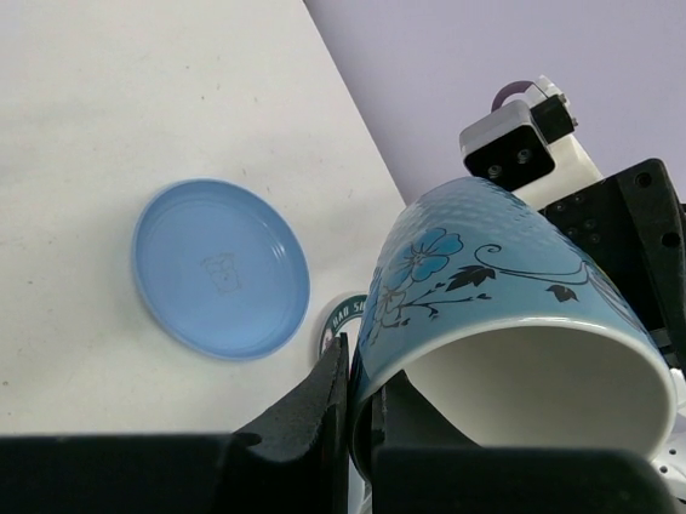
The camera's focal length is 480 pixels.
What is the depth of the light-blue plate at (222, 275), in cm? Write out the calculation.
Actual size ≈ 19.7 cm
Edge pixels: (152, 201), (289, 338)
Size in pixels = √((289 - 152)² + (338 - 201)²) = 194 px
Distance = focal length × actual size / size in pixels = 480 × 19.7 / 194 = 48.7 cm
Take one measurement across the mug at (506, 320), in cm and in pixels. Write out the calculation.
Actual size ≈ 6.7 cm
Edge pixels: (360, 328), (634, 314)
Size in pixels = √((634 - 360)² + (328 - 314)²) = 274 px
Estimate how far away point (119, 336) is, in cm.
42.1
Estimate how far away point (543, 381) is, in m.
0.156
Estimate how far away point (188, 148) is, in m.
0.534
